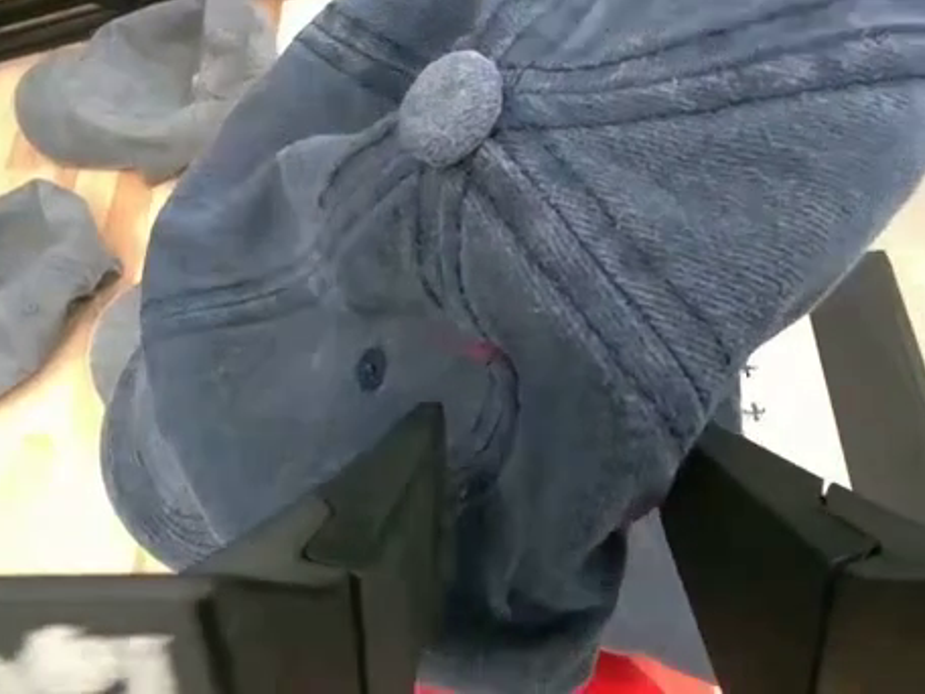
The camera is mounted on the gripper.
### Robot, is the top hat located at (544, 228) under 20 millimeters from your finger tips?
no

